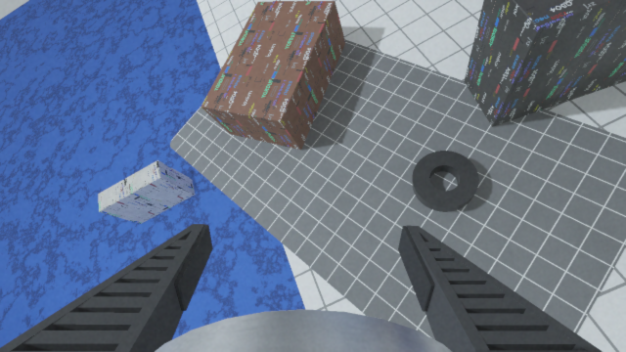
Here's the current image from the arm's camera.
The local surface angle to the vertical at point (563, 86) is 0°.
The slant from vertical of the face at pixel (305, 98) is 0°.
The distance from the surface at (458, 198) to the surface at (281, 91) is 10 inches.
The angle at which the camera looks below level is 62°.
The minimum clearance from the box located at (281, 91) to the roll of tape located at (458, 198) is 6 inches.
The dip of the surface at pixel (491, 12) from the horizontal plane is 90°.
